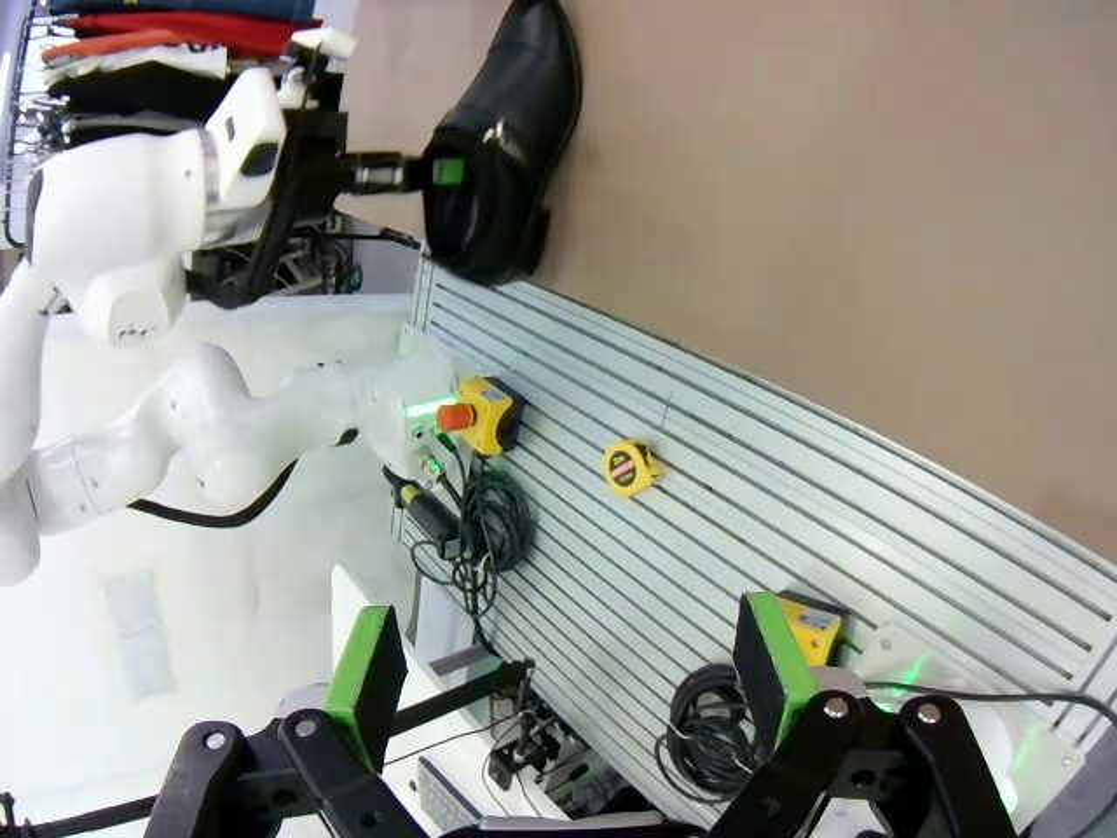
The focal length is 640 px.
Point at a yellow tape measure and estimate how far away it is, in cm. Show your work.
Location: (627, 465)
Edge pixels: (617, 442), (642, 492)
Size in pixels = sqrt((642 - 617)^2 + (492 - 442)^2) = 56 px
Actual size: about 6.0 cm
Depth = focal length * actual size / size in pixels = 640 * 6.0 / 56 = 68.6 cm
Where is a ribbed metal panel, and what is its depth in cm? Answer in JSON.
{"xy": [735, 507], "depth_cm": 60.9}
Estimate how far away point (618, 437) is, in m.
0.72
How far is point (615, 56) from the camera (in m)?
0.46
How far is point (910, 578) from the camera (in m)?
0.48
